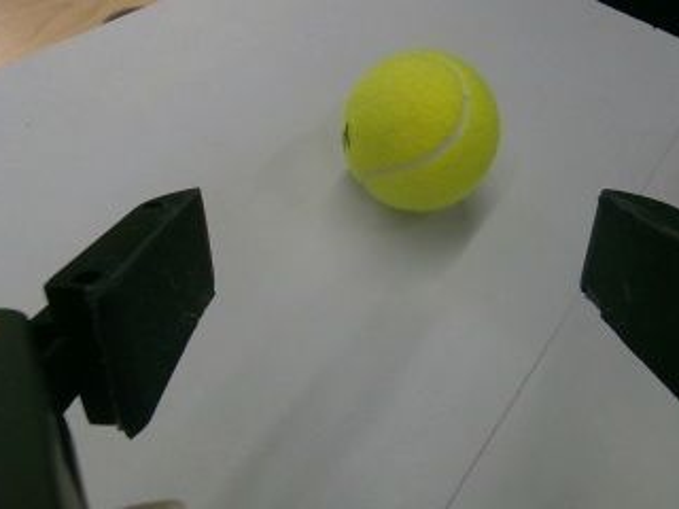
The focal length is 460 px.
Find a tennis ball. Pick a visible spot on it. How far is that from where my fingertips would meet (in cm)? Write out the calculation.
Where the fingertips would meet: pixel (389, 234), depth ~ 10.8 cm
Tennis ball: pixel (421, 136), depth ~ 16.8 cm
Ahead = object depth - fingertip depth = 16.8 - 10.8 = 6.0 cm
Right of the fingertips ~ 1.4 cm
Down from the fingertips ~ -3.8 cm
Total distance = sqrt(ahead**2 + right**2 + down**2) = sqrt(6.0**2 + 1.4**2 + (-3.8)**2) = 7.2 cm
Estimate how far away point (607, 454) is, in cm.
16.5
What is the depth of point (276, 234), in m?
0.202
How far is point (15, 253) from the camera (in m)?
0.185
